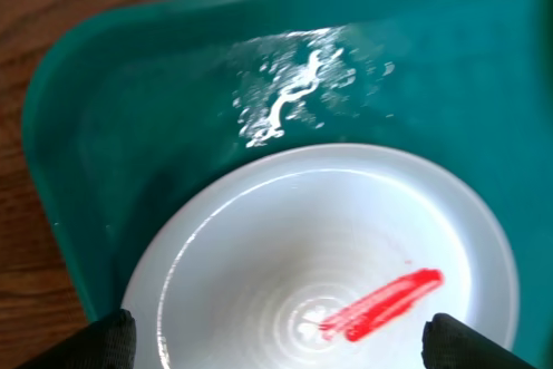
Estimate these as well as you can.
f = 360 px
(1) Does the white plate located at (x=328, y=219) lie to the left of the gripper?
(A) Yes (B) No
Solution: (B) No
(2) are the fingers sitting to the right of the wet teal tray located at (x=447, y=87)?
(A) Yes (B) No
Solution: (B) No
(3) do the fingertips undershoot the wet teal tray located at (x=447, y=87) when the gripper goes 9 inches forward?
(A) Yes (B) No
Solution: (B) No
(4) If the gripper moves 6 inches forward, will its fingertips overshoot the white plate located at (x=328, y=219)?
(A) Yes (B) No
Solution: (A) Yes
